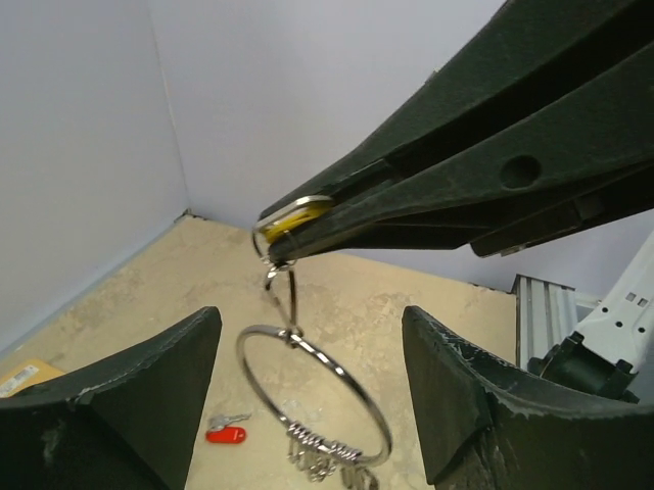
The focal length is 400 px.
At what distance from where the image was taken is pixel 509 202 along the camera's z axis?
122 millimetres

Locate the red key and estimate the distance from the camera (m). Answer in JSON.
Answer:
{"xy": [226, 436], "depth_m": 0.484}

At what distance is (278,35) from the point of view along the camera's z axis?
65.5 cm

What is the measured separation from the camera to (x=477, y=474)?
7.5cm

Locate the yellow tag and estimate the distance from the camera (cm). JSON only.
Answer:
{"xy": [297, 214], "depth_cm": 12.2}

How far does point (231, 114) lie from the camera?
77.3 cm

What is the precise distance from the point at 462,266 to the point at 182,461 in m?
0.716

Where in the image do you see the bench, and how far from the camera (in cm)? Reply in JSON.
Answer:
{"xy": [154, 296], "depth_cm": 68.7}

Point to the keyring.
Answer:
(360, 396)

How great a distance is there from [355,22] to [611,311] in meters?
0.519

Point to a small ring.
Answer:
[283,291]

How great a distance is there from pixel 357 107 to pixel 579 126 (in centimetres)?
62.2

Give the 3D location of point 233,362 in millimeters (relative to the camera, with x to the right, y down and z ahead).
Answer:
(-144, 167, 579)

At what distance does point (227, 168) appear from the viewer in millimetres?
847

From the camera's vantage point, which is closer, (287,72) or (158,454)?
(158,454)

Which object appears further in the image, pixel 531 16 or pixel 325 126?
pixel 325 126

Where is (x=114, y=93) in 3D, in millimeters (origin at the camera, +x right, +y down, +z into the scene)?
(-381, -272, 690)

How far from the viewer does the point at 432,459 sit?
0.346 ft

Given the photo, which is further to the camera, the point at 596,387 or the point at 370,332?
the point at 370,332

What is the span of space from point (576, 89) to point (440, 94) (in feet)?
0.102

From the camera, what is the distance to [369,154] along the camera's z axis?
4.45 inches

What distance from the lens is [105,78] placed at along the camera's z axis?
0.669m
